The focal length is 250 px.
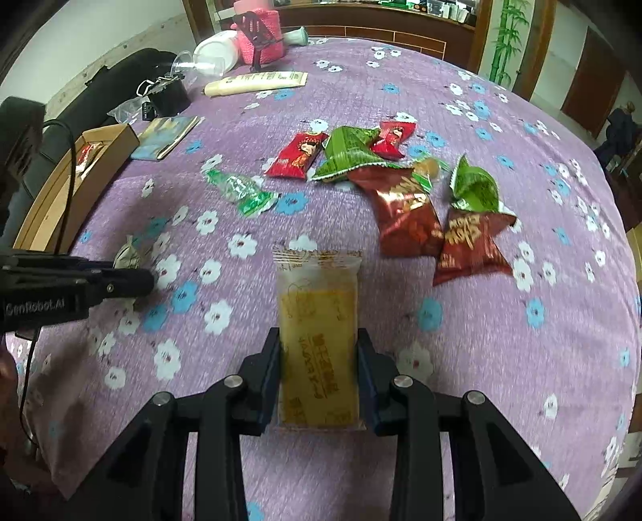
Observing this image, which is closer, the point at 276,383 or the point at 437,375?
the point at 276,383

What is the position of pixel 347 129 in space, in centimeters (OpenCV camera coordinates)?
(2.0, -10.0, 15.3)

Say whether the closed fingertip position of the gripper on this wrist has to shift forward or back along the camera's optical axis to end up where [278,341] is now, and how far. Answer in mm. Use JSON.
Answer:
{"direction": "back", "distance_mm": 25}

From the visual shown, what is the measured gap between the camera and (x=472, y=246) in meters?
0.118

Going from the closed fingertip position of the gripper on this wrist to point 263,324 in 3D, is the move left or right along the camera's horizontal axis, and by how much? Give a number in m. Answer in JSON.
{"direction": "left", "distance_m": 0.032}

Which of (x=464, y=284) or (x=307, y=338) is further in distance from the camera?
(x=464, y=284)

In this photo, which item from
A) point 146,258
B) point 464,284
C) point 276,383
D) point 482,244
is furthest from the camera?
point 146,258

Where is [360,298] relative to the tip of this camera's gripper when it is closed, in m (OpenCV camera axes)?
(0.023, -0.021, 0.008)

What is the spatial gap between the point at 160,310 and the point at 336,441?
135 mm

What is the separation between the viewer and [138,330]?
13.5 cm

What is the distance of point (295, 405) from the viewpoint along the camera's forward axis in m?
0.097

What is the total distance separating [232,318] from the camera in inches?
5.37

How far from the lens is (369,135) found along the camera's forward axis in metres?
0.154

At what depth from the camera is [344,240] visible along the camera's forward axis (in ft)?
0.501

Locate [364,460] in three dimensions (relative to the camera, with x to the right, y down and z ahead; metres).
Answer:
(0.024, 0.099, 0.099)

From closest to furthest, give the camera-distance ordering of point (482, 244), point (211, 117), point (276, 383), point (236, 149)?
point (276, 383), point (482, 244), point (236, 149), point (211, 117)

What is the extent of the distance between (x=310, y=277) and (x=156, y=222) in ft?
0.501

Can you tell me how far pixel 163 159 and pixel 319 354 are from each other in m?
0.258

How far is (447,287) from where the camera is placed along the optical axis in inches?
5.34

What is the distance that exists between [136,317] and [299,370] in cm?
12.6

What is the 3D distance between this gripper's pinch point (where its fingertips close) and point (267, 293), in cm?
4.1

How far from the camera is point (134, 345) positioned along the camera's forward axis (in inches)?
5.13

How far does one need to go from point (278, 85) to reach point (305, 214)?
8.63 inches

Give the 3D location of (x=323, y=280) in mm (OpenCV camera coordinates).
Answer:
(2, 5, 111)

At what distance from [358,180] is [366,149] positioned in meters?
0.027

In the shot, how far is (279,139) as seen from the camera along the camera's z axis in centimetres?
20.0
